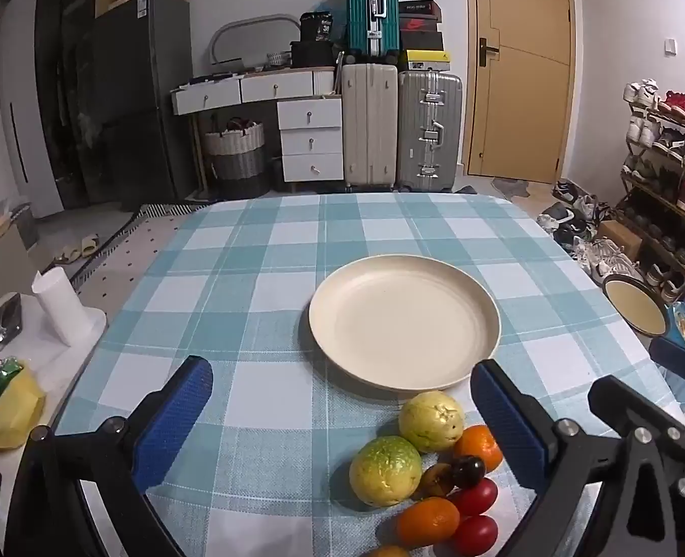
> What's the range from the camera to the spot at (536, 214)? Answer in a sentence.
The camera is separated from the spot at (536, 214) by 1.60 meters.
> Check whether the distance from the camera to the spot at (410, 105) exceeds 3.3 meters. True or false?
false
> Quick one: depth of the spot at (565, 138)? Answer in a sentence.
The z-distance from the camera to the spot at (565, 138) is 1.84 meters.
